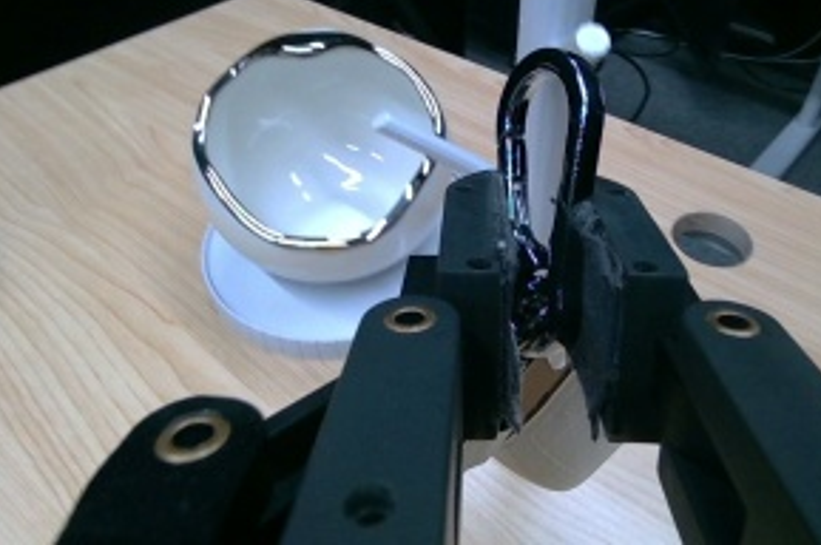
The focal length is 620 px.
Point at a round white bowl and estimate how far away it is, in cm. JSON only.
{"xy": [319, 194], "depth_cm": 36.7}
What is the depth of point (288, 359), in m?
0.320
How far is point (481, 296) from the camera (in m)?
0.081
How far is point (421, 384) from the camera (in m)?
0.063
